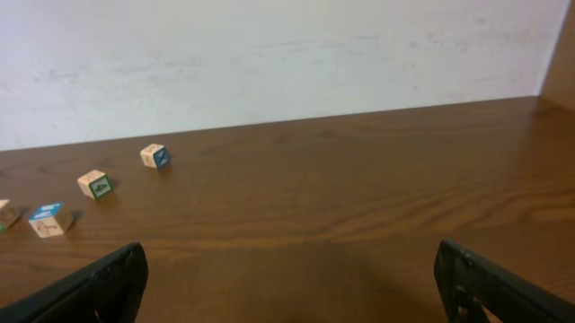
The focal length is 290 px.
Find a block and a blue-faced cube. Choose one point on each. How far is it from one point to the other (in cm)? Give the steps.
Block: pixel (50, 220), depth ≈ 36.2 cm
Blue-faced cube: pixel (154, 153), depth ≈ 48.4 cm
Gap in the image plane ≈ 11.6 cm
Depth gap = 48.4 - 36.2 = 12.2 cm
Total distance = sqrt(gap in the image plane^2 + depth gap^2) = sqrt(11.6^2 + 12.2^2) = 16.8 cm
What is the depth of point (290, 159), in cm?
48.5
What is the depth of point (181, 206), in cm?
39.9
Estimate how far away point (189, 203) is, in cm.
40.4
